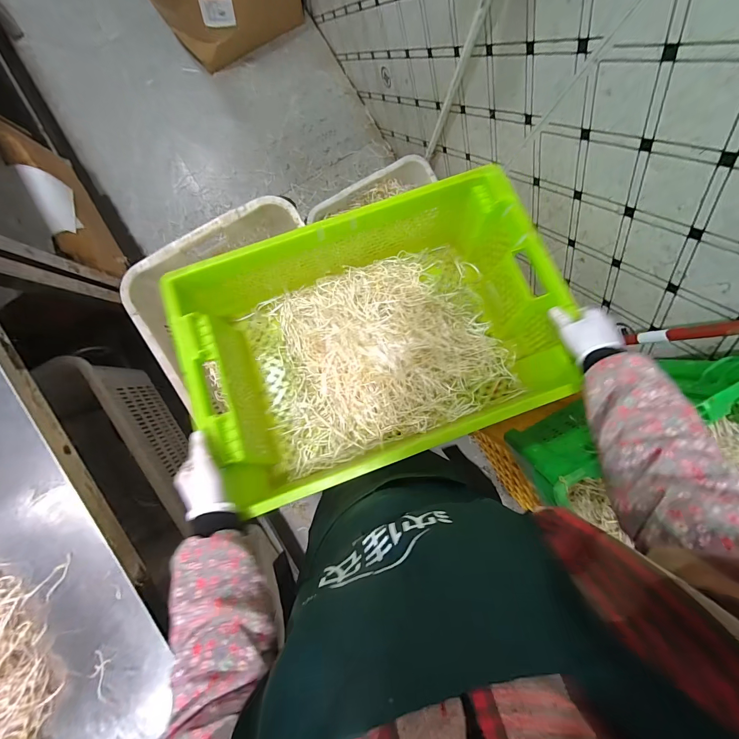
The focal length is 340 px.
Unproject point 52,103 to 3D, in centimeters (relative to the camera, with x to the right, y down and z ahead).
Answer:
(-120.1, -100.9, 127.8)

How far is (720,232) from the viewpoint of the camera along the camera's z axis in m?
0.505

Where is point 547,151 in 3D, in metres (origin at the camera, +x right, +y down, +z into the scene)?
(0.368, -0.451, 0.696)

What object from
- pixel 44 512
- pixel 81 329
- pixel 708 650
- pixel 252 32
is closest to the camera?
pixel 708 650

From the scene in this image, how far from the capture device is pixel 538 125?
2.243 ft

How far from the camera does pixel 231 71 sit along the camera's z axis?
1287 millimetres

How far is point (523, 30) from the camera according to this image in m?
0.602

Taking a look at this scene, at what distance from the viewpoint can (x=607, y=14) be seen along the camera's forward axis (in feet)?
1.577

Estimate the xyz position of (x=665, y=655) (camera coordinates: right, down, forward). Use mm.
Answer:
(153, 147, 174)

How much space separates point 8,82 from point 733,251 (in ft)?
6.402

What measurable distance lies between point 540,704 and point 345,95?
66.72 inches

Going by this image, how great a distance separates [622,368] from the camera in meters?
0.409

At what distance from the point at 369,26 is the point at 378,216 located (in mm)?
838

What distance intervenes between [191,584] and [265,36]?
1666 millimetres

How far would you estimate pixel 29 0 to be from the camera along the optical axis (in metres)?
1.231

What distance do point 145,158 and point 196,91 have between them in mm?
323

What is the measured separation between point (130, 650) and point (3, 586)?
0.209 m

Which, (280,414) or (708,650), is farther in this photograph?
(280,414)

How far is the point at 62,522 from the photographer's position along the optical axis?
1.686 feet

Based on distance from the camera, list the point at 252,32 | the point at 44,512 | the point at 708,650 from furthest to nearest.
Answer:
1. the point at 252,32
2. the point at 44,512
3. the point at 708,650

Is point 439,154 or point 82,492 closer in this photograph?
point 82,492

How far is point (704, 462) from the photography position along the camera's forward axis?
0.321m

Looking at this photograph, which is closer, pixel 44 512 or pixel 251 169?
pixel 44 512
